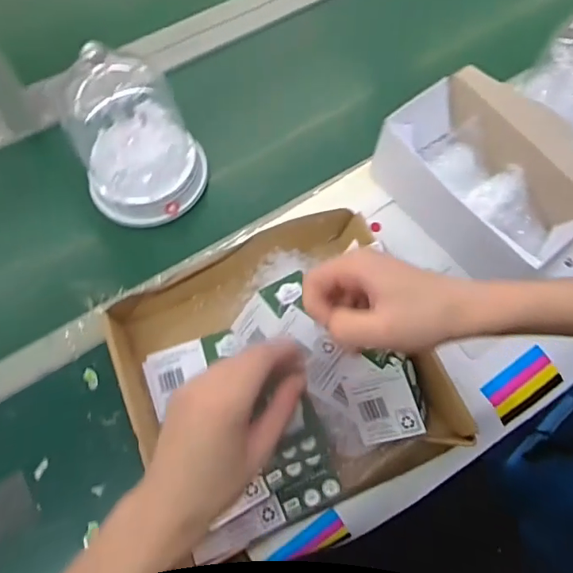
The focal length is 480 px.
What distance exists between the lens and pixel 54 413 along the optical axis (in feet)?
1.71

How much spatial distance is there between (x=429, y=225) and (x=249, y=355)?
0.37 meters

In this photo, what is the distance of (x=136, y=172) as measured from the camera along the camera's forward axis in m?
0.59

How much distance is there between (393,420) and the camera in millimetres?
466

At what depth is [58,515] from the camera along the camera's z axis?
483mm

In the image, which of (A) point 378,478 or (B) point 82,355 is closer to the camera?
(A) point 378,478

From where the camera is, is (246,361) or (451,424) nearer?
(246,361)

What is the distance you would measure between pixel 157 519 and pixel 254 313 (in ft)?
0.84

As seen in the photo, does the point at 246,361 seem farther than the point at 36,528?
No

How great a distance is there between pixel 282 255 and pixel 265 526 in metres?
0.29

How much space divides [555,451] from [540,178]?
0.66 meters

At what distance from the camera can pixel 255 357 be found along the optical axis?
0.30 meters

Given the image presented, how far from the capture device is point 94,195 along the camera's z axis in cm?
62.9

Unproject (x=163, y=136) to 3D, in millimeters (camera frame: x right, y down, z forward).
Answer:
(-154, -189, 600)

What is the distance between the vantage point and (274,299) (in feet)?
1.67

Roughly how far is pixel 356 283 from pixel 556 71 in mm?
453

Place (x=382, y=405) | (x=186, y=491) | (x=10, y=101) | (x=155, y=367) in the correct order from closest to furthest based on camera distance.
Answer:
(x=186, y=491), (x=382, y=405), (x=155, y=367), (x=10, y=101)

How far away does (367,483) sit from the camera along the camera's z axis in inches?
18.89

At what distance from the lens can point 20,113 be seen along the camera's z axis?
0.66 m

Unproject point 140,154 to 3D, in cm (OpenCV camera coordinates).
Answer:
(-18.0, -16.4, 59.1)

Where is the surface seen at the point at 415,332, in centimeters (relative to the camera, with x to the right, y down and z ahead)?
(8.7, 3.1, 32.3)

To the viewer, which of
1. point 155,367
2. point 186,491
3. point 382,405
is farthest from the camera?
point 155,367

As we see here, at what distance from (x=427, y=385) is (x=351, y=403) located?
8.2 centimetres
